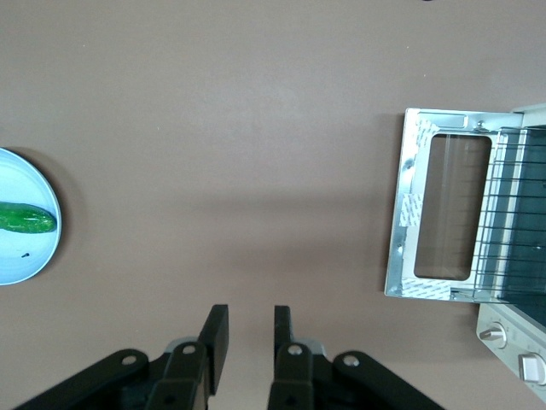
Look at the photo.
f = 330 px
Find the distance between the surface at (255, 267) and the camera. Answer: roughly 55.3 centimetres
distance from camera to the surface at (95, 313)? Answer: roughly 57.1 centimetres
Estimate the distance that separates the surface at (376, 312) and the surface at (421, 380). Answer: roughly 15.7 centimetres
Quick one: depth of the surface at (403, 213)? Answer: roughly 49.6 centimetres
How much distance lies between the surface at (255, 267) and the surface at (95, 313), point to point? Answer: roughly 29.4 centimetres
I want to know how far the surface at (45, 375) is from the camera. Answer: roughly 59.2 centimetres
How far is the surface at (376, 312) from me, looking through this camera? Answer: roughly 56.2 centimetres
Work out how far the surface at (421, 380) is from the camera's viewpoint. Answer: roughly 58.3 centimetres
